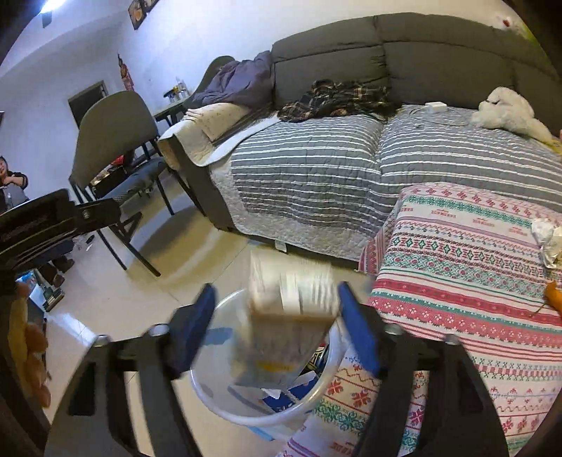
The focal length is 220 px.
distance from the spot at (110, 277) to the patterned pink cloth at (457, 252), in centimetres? 154.2 centimeters.
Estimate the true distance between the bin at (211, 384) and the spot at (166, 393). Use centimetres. 23.0 centimeters.
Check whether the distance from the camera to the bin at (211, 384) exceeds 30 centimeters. No.
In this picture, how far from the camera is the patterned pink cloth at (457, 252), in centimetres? 19.7 centimeters.
